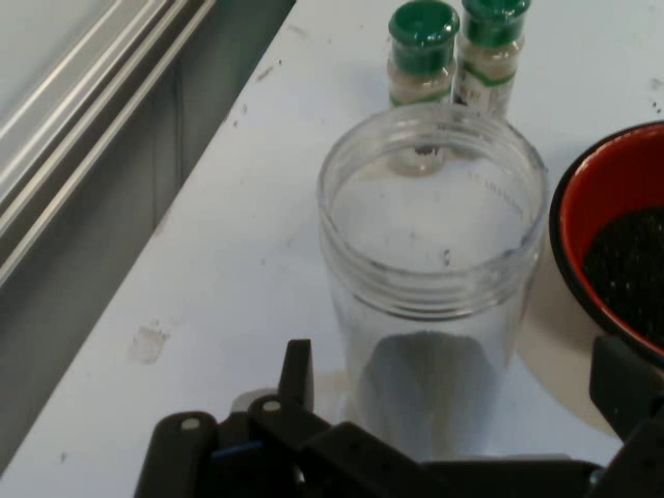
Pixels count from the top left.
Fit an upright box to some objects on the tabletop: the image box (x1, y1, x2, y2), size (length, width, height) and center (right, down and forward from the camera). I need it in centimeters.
clear plastic jar: [319, 104, 548, 461]; [6.0, 5.8, 18.1]; [3.5, 3.6, 24.0] cm

